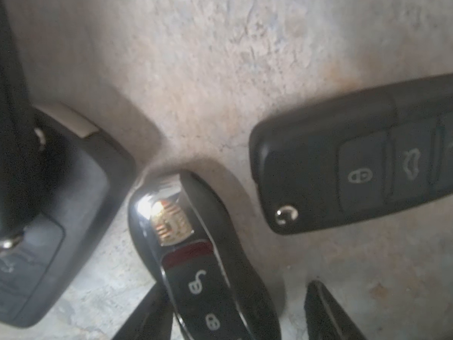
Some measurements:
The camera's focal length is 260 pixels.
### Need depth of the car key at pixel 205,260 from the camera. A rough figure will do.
approximately 0.08 metres

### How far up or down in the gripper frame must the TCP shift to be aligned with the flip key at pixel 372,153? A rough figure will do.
0.06 metres up

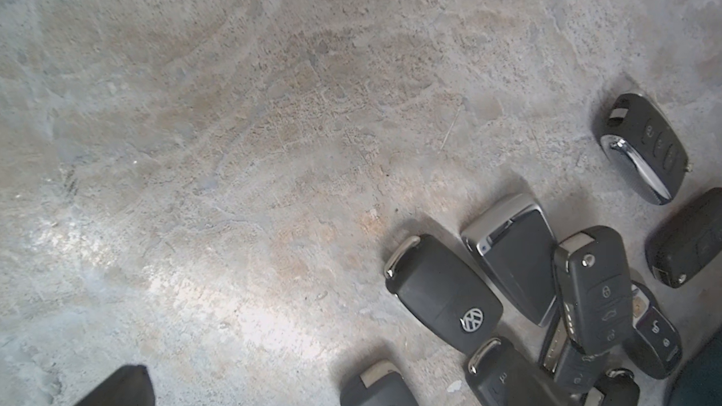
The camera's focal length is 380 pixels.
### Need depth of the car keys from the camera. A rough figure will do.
approximately 0.18 metres

